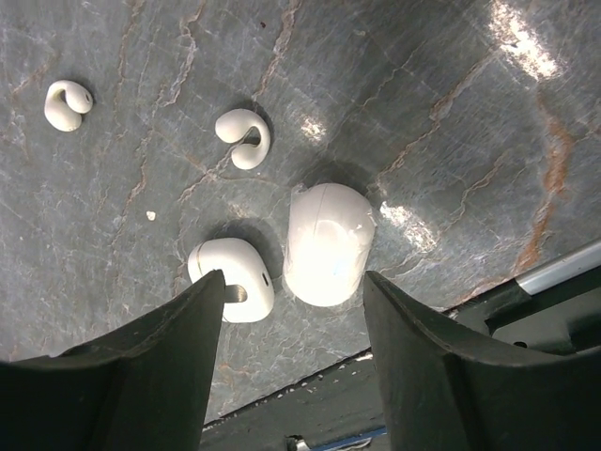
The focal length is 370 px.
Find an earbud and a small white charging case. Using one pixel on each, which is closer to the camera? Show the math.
Earbud: pixel (237, 122), depth ~ 16.6 cm
Small white charging case: pixel (249, 290), depth ~ 19.9 cm
Compare the depths: 16.6 < 19.9
Answer: earbud
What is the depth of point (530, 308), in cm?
17.1
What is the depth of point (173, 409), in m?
0.085
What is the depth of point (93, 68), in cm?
18.7
